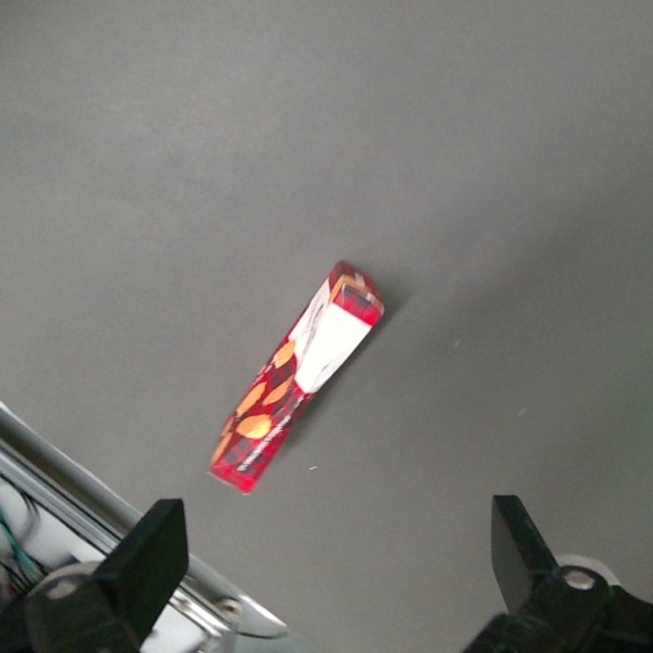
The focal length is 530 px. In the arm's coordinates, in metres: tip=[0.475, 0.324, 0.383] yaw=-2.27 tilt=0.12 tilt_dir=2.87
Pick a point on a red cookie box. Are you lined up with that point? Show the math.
Red cookie box: at (295, 377)
Going straight down, the gripper lands at: (339, 304)
Error right in the picture ≈ -0.039 m
Error up in the picture ≈ -0.063 m
Picture right, in the arm's axes = (cos(yaw), sin(yaw)) = (cos(-2.27), sin(-2.27)) = (-0.644, -0.765)
Picture up, in the arm's axes = (-sin(yaw), cos(yaw)) = (0.765, -0.644)
Move = error right * picture right + error up * picture up = -0.039 * (-0.644, -0.765) + (-0.063) * (0.765, -0.644) = (-0.023, 0.070) m
Target = tip + move = (0.475, 0.324) + (-0.023, 0.070) = (0.452, 0.394) m
Distance to move = sqrt((-0.023)^2 + 0.070^2) = 0.074 m
Lined up (within 0.02 m)? 0.074 >= 0.02, so no
